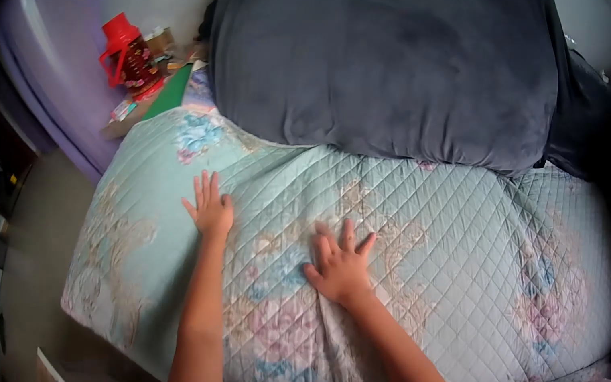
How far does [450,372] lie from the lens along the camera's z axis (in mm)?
272

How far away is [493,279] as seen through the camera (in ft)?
1.15

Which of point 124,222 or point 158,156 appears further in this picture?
point 158,156

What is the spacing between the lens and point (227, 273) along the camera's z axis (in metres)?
0.42

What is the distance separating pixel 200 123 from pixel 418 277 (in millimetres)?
543

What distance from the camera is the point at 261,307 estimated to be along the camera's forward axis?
376 millimetres

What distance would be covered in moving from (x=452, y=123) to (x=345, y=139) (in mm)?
222

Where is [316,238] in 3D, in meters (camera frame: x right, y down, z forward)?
(0.019, 0.081, 0.416)

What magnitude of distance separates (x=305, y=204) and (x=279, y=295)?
180 mm

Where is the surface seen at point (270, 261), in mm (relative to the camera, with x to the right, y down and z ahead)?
(-63, 124, 422)

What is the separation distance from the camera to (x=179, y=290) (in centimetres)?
42.1

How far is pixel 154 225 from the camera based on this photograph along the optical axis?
0.41 metres

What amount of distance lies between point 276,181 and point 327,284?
0.774 feet

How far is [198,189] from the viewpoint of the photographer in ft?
1.68

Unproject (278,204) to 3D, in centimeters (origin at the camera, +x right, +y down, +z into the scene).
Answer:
(-5.3, 2.6, 48.8)

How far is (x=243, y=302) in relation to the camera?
1.263 ft

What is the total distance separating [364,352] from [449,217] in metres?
0.30

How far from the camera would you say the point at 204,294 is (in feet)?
1.04

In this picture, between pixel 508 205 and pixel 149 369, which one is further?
pixel 508 205

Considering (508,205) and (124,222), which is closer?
(124,222)

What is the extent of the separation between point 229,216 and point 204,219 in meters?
0.06
